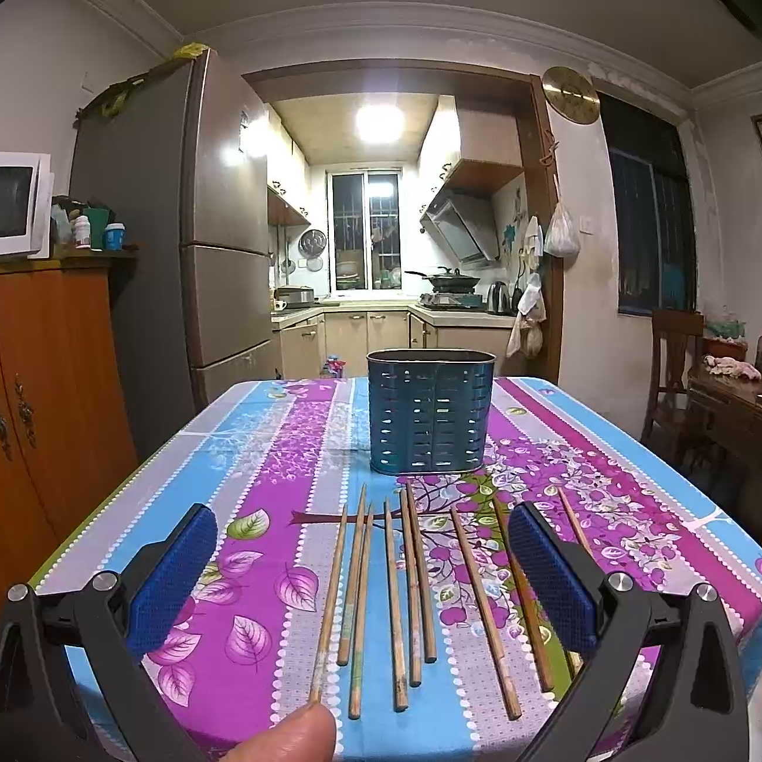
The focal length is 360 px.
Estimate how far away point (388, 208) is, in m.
3.454
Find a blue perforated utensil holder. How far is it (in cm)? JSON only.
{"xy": [431, 411], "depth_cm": 40.6}
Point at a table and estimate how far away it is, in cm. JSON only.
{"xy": [654, 504], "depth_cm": 31.1}
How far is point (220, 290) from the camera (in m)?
1.003
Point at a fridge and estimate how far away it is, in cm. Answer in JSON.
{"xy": [196, 235], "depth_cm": 84.5}
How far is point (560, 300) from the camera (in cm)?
145.0
